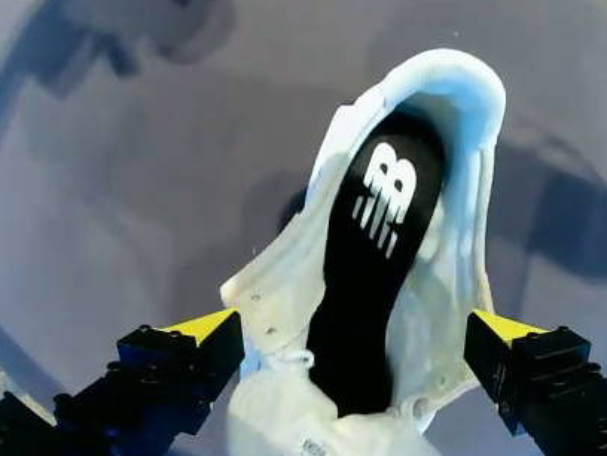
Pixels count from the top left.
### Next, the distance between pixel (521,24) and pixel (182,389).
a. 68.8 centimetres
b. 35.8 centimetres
b

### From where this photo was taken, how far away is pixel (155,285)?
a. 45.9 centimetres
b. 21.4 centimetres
b

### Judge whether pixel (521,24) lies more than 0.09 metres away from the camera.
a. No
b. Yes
b

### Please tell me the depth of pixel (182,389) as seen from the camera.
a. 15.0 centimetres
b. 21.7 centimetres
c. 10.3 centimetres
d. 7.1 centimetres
d

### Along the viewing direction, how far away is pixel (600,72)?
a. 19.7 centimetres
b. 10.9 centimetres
a

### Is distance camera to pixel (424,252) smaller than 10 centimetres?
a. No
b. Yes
a

